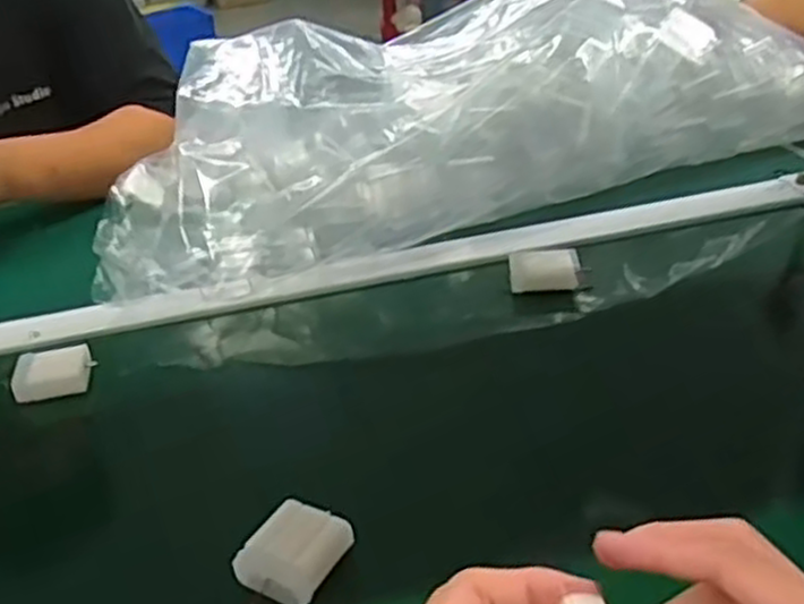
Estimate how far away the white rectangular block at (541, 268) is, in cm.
64.4
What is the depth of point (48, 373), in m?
0.583
